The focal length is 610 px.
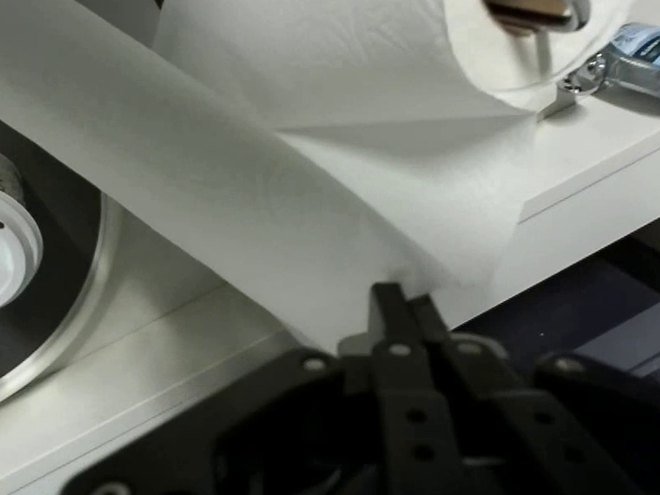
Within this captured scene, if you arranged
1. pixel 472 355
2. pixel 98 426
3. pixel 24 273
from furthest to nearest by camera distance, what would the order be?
pixel 98 426
pixel 24 273
pixel 472 355

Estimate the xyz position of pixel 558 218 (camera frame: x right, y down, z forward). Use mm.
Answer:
(210, -26, 578)

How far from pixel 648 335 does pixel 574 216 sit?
0.245 meters

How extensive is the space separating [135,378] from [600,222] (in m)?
0.457

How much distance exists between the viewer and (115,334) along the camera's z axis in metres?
0.561

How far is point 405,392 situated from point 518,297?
1.923 feet

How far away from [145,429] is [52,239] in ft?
0.595

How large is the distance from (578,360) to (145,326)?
499 mm

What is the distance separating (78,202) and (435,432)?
0.444 metres

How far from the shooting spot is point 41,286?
495 millimetres

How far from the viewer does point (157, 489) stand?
3.33 inches

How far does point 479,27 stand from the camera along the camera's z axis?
0.204m

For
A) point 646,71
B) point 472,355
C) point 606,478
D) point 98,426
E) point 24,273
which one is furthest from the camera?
point 646,71

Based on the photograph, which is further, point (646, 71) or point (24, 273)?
point (646, 71)

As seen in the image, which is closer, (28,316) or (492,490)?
(492,490)

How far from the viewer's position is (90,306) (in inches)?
19.81

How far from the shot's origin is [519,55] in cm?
21.7

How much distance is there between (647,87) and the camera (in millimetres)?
578

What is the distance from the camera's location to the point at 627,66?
0.586 metres

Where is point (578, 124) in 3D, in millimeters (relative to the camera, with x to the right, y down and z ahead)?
(237, -118, 604)

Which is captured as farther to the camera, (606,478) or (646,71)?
(646,71)

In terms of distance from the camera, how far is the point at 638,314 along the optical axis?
28.15 inches

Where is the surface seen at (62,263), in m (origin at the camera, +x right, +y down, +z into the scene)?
(-0.224, 0.013, 0.492)
